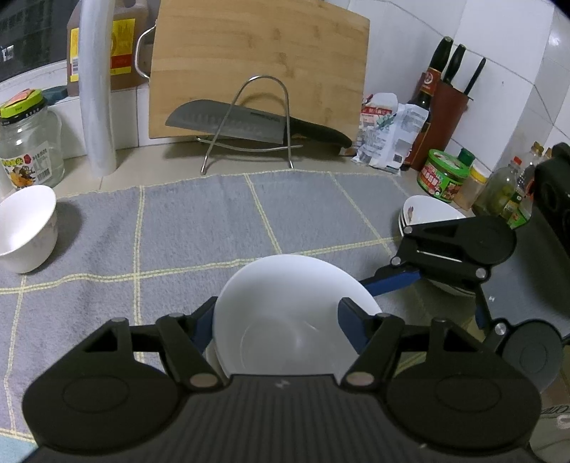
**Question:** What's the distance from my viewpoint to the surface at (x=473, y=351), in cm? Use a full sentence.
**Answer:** The surface at (x=473, y=351) is at a depth of 6.4 centimeters.

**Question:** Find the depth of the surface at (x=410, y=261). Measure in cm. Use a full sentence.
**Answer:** Seen from the camera, the surface at (x=410, y=261) lies at a depth of 16.6 centimeters.

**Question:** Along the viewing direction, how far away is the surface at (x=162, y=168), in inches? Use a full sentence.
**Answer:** In this image, the depth of the surface at (x=162, y=168) is roughly 14.3 inches.

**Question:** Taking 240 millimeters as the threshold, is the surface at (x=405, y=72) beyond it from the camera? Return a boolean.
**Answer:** True

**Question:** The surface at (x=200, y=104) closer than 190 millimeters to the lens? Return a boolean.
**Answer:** False

